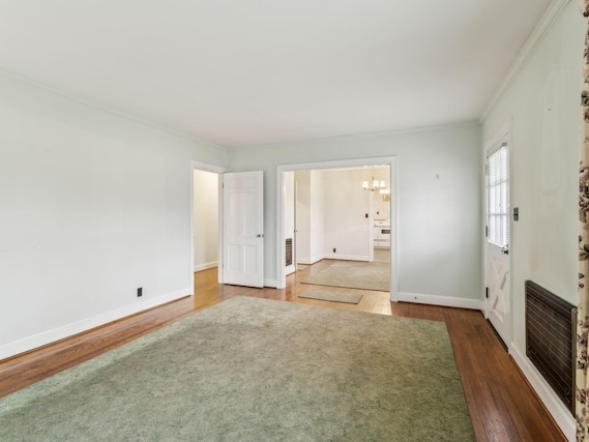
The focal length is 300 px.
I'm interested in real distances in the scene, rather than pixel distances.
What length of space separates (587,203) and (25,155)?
13.6ft

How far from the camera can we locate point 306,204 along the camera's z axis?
7.98 metres

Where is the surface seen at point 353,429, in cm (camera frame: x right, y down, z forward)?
(35, 125, 181)

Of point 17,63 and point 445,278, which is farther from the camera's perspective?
point 445,278

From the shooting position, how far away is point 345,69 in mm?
2689

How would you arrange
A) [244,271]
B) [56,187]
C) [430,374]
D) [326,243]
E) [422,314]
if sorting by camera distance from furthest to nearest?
[326,243], [244,271], [422,314], [56,187], [430,374]

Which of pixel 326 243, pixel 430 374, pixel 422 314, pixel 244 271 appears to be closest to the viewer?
pixel 430 374

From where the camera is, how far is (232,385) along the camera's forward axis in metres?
2.25

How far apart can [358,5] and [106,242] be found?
3520mm

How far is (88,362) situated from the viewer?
2580 mm

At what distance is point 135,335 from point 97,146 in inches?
87.1

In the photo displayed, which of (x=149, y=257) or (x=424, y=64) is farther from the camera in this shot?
(x=149, y=257)

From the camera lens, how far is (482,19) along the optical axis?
2029 mm

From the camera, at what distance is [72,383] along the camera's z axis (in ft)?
7.38

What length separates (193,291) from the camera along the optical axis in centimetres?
488

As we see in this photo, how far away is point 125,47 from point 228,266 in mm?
4021

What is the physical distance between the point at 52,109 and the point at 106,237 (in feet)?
4.81

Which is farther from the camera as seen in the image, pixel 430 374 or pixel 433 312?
pixel 433 312

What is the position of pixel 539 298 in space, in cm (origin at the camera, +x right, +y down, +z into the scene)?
(169, 54, 212)

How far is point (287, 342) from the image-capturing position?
3.05m

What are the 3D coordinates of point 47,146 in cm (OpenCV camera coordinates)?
(-252, -76, 295)

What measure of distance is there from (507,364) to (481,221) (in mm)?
2077

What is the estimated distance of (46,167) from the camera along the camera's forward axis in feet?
9.63
